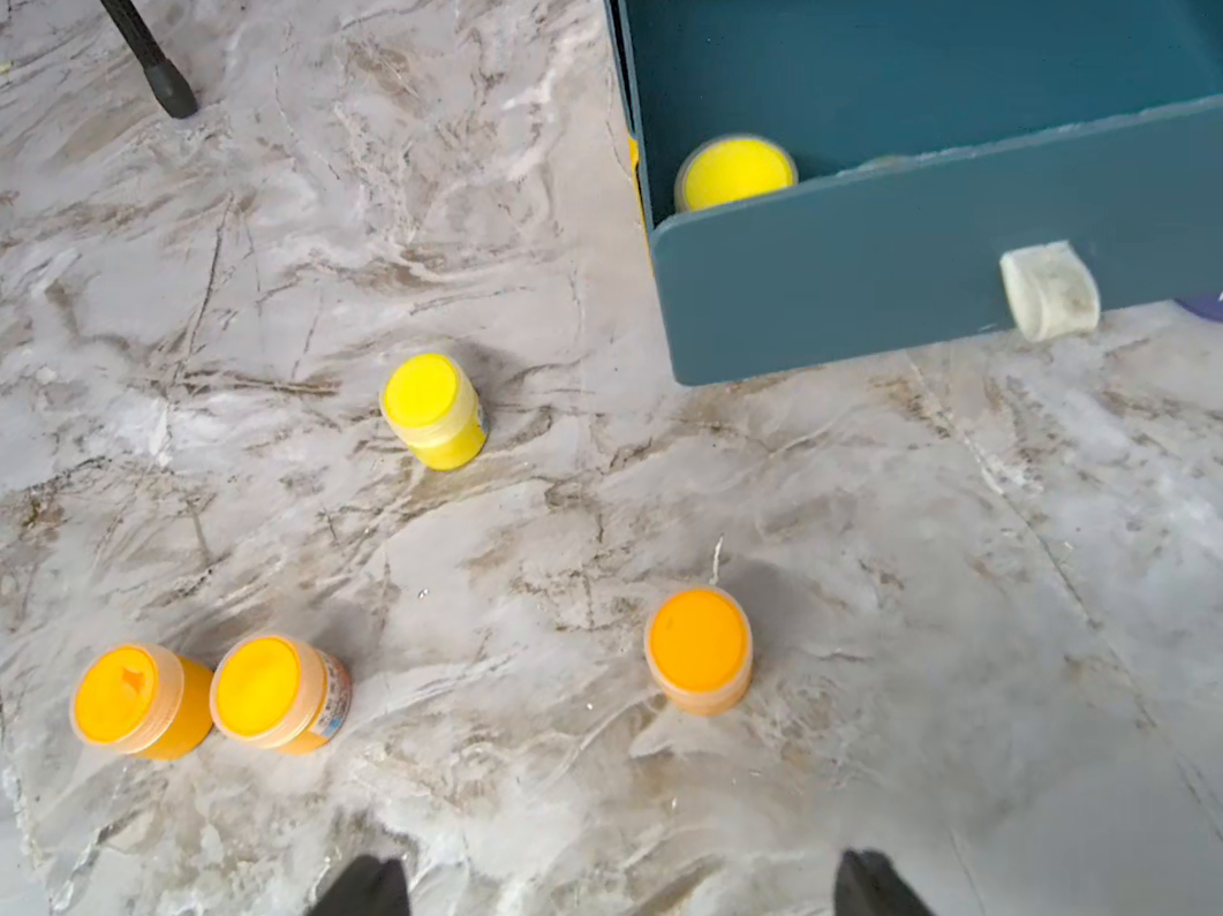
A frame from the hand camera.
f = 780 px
To pick up the yellow can @ (432, 409), how wide is it across? In cm, please. Just the number.
3.2
What is the depth value of the yellow can @ (432, 409)? In cm, please. Just the number.
28.8
